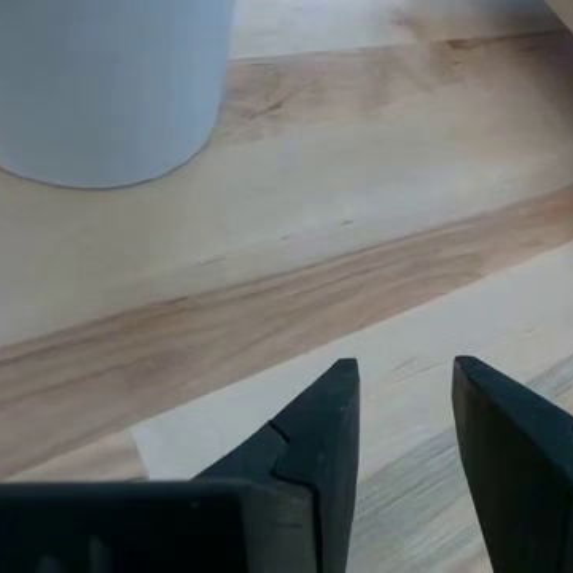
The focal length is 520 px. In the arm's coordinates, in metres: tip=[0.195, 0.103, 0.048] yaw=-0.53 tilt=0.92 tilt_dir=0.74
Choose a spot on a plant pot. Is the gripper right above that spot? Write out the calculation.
Plant pot: at (83, 80)
Spot straight below the gripper: (324, 440)
Offset right in the picture ~ -0.081 m
Offset up in the picture ~ 0.072 m
Picture right, in the arm's axes = (cos(yaw), sin(yaw)) = (cos(-0.53), sin(-0.53)) = (0.863, -0.506)
Picture up, in the arm's axes = (-sin(yaw), cos(yaw)) = (0.506, 0.863)
Move = offset right * picture right + offset up * picture up = -0.081 * (0.863, -0.506) + 0.072 * (0.506, 0.863) = (-0.033, 0.103) m
Goal = tip + move = (0.195, 0.103) + (-0.033, 0.103) = (0.162, 0.206) m
Distance to move = sqrt((-0.033)**2 + 0.103**2) = 0.108 m
Lined up (within 0.02 m)? 0.108 >= 0.02, so no
